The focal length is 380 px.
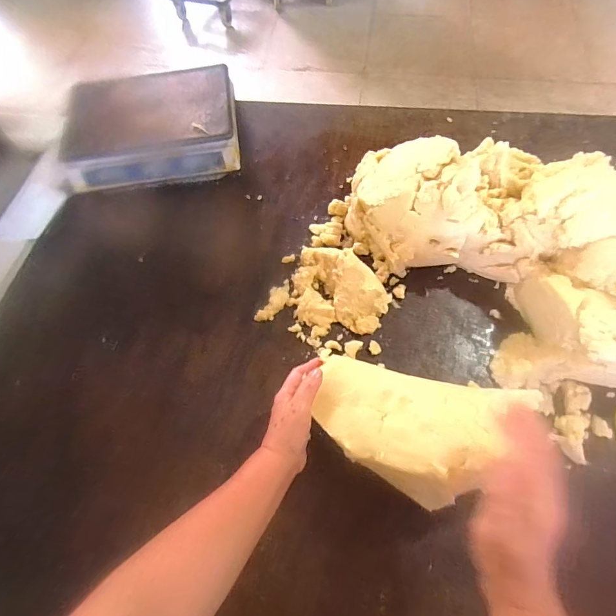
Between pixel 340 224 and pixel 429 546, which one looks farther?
pixel 340 224

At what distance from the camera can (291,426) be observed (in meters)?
0.451

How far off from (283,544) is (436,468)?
24.8 cm

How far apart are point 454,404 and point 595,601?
35.8cm

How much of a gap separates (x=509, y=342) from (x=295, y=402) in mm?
371

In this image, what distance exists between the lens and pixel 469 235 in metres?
0.602

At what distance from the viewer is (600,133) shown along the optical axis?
2.650 ft

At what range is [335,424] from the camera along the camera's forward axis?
45.8cm

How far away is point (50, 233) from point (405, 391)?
2.587 feet

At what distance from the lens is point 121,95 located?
2.692ft

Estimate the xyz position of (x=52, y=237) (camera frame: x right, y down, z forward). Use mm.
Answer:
(-535, -149, 809)

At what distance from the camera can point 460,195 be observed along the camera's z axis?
1.892ft

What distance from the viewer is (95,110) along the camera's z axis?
0.808 meters

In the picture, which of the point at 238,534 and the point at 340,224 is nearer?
the point at 238,534

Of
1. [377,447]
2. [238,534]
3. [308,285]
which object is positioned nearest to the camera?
[238,534]

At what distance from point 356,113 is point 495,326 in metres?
0.580

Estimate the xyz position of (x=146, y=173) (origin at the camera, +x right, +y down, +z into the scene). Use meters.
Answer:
(-0.334, -0.277, 0.794)

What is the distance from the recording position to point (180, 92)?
809 millimetres

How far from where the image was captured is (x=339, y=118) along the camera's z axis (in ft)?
2.916

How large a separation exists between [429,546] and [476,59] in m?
2.439

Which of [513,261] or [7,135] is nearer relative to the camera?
[513,261]

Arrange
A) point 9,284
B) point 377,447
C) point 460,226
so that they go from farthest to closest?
1. point 9,284
2. point 460,226
3. point 377,447

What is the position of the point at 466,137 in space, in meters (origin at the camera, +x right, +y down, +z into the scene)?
(0.349, -0.376, 0.837)
